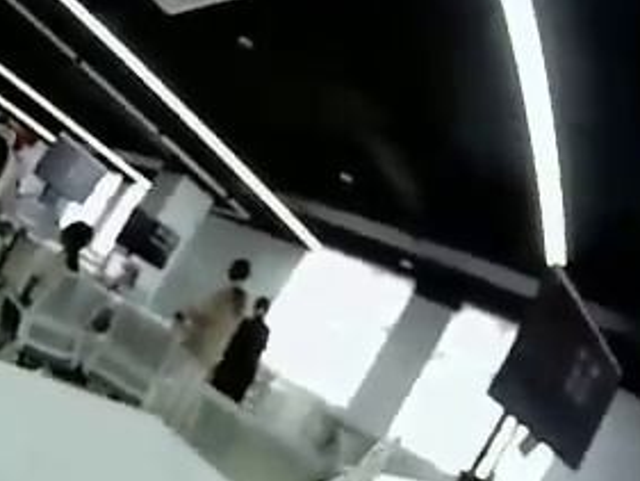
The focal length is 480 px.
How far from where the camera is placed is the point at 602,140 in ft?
7.208

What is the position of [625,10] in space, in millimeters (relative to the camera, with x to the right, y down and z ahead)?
(1168, -965, 1469)

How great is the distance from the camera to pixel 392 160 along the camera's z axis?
3652mm

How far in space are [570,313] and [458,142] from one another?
83.09 inches

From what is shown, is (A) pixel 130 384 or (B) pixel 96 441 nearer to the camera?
(B) pixel 96 441

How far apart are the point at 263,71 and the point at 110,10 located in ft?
4.573

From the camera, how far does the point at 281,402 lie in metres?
4.609

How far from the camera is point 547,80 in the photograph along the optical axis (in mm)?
1679

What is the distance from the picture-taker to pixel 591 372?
1.126 meters

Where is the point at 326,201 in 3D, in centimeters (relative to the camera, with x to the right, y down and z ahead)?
(7.3, -41.6, 519.7)

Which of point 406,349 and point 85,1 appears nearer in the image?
point 85,1

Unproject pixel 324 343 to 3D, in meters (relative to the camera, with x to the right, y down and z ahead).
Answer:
(0.052, 1.175, 5.457)

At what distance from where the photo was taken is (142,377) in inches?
125.17

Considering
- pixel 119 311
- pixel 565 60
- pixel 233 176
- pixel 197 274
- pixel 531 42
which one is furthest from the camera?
pixel 197 274

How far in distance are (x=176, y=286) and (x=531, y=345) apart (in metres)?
6.237

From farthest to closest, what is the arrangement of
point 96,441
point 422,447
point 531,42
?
point 422,447 > point 531,42 > point 96,441

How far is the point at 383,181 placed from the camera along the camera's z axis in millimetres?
4062

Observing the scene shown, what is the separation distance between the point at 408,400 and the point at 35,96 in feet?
20.759

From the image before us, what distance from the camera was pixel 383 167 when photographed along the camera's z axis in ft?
12.561

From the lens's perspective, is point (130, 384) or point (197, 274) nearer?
point (130, 384)

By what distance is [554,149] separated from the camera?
6.578ft

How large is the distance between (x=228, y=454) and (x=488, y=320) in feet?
13.753

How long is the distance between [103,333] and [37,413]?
242.9cm
